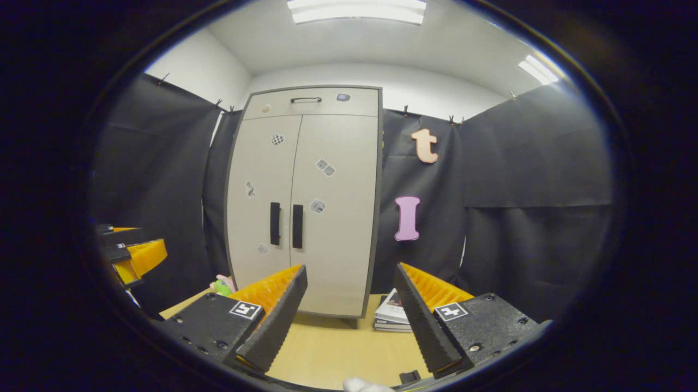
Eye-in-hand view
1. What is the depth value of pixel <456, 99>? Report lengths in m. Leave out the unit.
1.123
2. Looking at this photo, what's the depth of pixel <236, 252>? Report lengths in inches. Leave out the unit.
20.2
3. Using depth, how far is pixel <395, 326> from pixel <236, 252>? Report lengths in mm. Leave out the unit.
698
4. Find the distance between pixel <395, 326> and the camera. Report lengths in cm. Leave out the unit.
50.8
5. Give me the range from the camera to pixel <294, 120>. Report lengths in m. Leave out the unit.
0.520
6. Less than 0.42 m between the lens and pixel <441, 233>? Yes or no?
No
